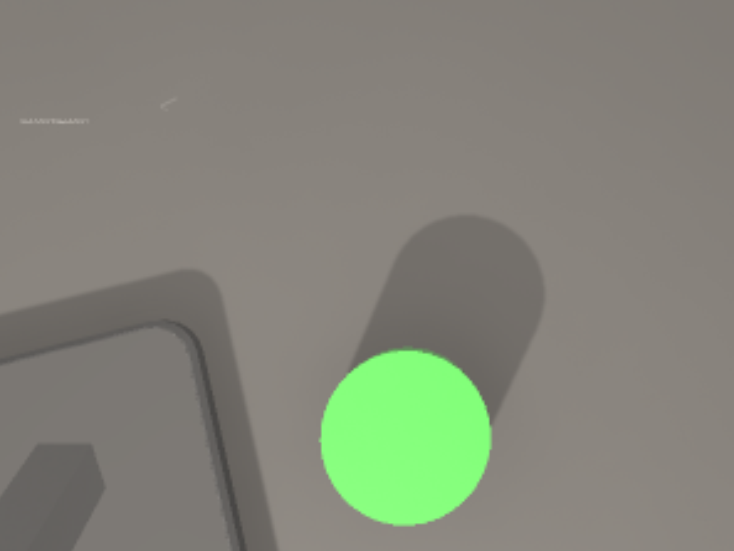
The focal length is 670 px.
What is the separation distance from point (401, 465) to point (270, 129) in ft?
0.317

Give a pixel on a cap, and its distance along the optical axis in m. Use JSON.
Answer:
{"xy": [406, 436], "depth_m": 0.163}

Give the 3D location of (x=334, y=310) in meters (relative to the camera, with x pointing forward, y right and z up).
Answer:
(0.185, -0.008, -0.009)

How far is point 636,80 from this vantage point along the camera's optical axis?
181 mm

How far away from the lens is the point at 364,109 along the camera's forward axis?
187mm

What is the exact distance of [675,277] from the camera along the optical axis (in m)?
0.177

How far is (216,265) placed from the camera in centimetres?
18.8

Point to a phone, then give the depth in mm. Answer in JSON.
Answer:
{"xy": [144, 547], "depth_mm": 177}

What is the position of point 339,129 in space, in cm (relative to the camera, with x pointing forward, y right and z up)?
(18.8, -0.7, 4.1)

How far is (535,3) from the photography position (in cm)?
18.5

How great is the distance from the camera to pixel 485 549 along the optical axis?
0.177 meters

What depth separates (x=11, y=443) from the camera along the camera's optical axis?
18.1 centimetres

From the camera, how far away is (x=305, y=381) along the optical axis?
184mm
